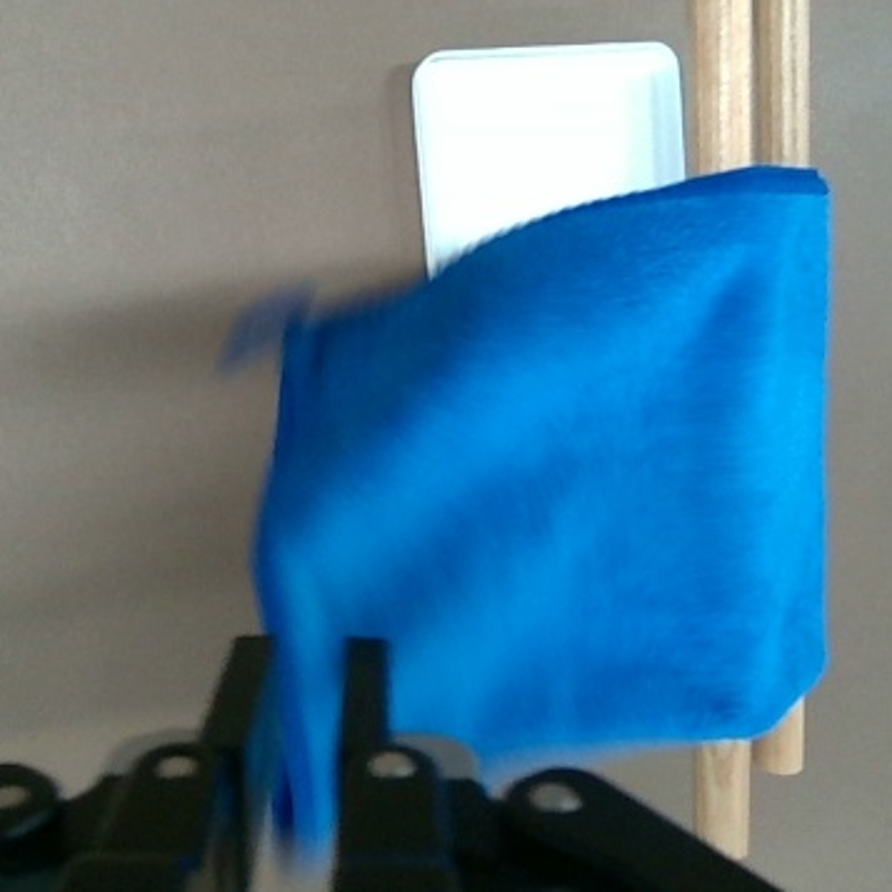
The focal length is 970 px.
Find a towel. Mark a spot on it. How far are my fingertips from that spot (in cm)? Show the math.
Where the fingertips would meet: pixel (309, 734), depth ≈ 16.4 cm
Towel: pixel (548, 463), depth ≈ 17.2 cm
Ahead = object depth - fingertip depth = 17.2 - 16.4 = 0.8 cm
Right of the fingertips ≈ 4.2 cm
Down from the fingertips ≈ -4.5 cm
Straight-line distance = √(ahead² + right² + down²) = √(0.8² + 4.2² + (-4.5)²) = 6.2 cm
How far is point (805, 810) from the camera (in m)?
0.44
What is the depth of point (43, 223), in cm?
32.5
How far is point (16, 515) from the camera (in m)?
0.33
